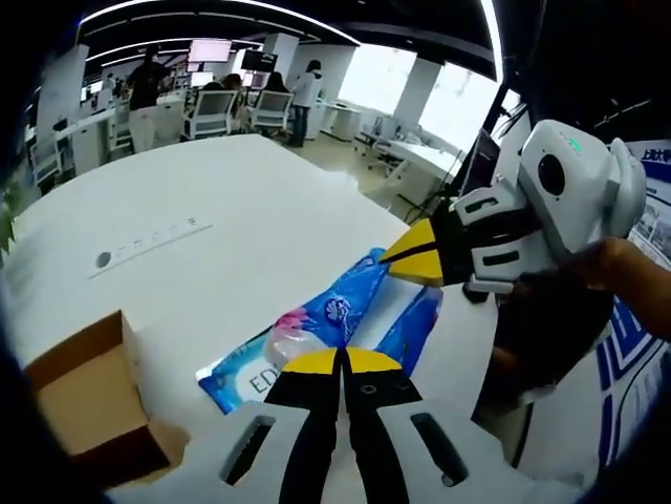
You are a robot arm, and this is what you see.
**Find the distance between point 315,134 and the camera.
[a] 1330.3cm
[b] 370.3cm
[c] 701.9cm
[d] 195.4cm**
[b] 370.3cm

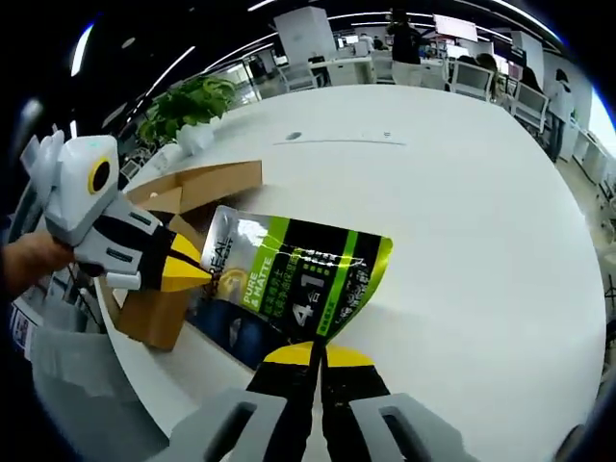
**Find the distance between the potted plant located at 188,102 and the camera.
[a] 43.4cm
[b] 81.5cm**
[a] 43.4cm

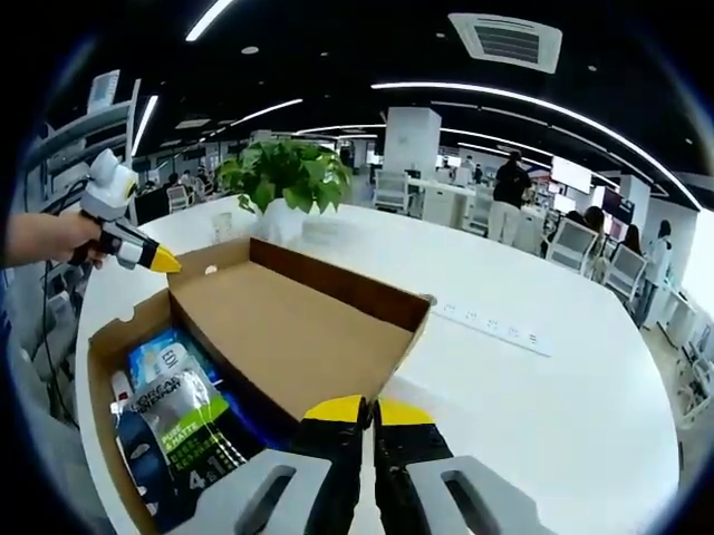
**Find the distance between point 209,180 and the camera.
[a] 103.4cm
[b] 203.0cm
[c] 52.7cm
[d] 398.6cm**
[d] 398.6cm

